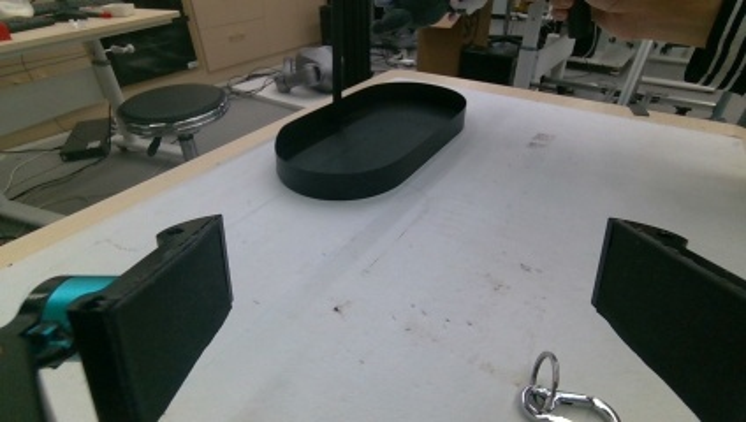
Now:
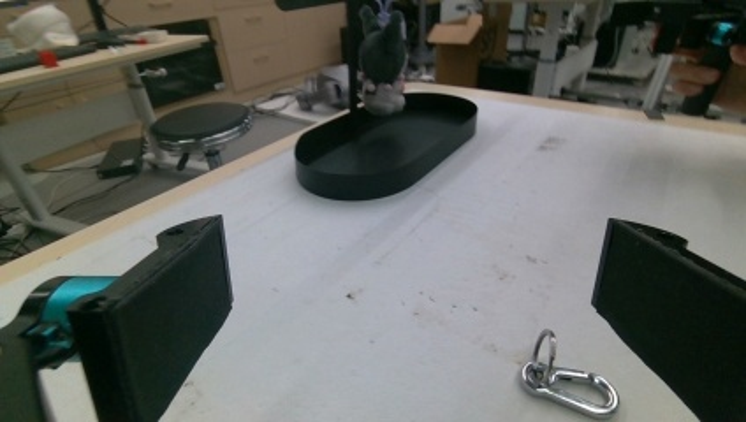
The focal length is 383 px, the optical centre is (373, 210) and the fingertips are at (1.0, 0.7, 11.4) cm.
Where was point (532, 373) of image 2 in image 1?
[532, 397]
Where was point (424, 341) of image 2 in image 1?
[418, 361]
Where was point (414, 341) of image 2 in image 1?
[407, 361]
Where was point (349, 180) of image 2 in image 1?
[333, 177]
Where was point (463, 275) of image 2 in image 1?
[456, 285]
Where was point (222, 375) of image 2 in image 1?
[200, 402]
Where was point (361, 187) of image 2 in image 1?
[346, 185]
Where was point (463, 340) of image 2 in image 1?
[458, 359]
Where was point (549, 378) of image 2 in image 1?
[551, 404]
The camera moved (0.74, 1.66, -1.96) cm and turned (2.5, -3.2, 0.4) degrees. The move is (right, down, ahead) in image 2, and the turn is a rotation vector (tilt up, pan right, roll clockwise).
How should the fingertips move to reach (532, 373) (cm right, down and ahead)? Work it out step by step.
Match in image 1: (532, 397)
Lens distortion: small
With the camera's turn undone = (532, 397) rotated by (-2.5, 3.2, -0.4) degrees = (563, 422)
Disparity in y = 422 - 373 = 49 px
Pixels from centre = 422 - 210 = 212 px
Depth = (focal length * move down - pixels from centre * move ahead) / disparity = (383 * 1.66 - 212 * (-1.96)) / 49 = (635.78 - (-415.52)) / 49 = 1051.3 / 49 = 21.5 cm
Right of the camera = (x - centre x) * depth / focal length = (532 - 373) * 21.5 / 383 = 8.9 cm
Down from the camera = (y - centre y) * depth / focal length = (373 - 210) * 21.5 / 383 = 9.2 cm
Offset = (right, down, depth) - fingertips = (8.9, 9.2, 21.5) - (1.0, 0.7, 11.4) = (7.9, 8.5, 10.1) cm
If I closed now, would that point be between the fingertips? no
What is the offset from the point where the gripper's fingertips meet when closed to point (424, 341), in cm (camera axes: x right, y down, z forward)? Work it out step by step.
Match in image 1: (418, 361)
Lens distortion: small
With the camera's turn undone = (418, 361) rotated by (-2.5, 3.2, -0.4) degrees = (442, 382)
Disparity in y = 382 - 341 = 41 px
Pixels from centre = 382 - 210 = 172 px
Depth = (focal length * move down - pixels from centre * move ahead) / disparity = (383 * 1.66 - 172 * (-1.96)) / 41 = (635.78 - (-337.12)) / 41 = 972.9 / 41 = 23.7 cm
Right of the camera = (x - centre x) * depth / focal length = (424 - 373) * 23.7 / 383 = 3.2 cm
Down from the camera = (y - centre y) * depth / focal length = (341 - 210) * 23.7 / 383 = 8.1 cm
Offset = (right, down, depth) - fingertips = (3.2, 8.1, 23.7) - (1.0, 0.7, 11.4) = (2.2, 7.4, 12.3) cm
If I closed now, would that point be between the fingertips? no
